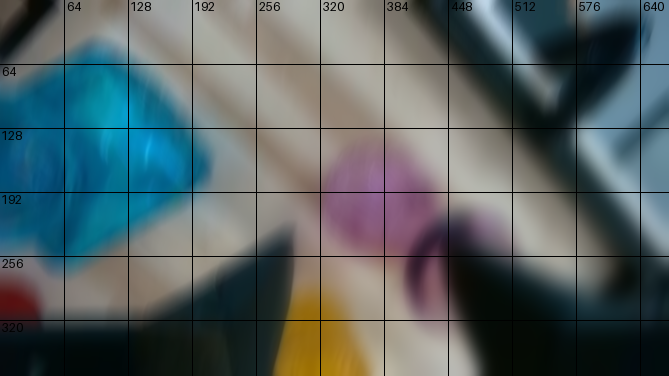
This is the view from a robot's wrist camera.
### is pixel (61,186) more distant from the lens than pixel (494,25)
no

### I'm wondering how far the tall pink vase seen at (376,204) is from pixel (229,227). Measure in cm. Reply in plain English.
They're about 9.8 cm apart.

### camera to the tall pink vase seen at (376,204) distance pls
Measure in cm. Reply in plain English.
Roughly 20.1 cm.

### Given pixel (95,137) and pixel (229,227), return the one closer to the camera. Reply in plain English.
Closer: pixel (95,137)

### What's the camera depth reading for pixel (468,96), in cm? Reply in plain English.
Roughly 22.3 cm from the viewpoint.

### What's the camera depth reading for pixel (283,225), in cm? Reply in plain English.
That's 22.6 cm.

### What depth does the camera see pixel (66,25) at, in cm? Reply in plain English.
It's about 19.3 cm away.

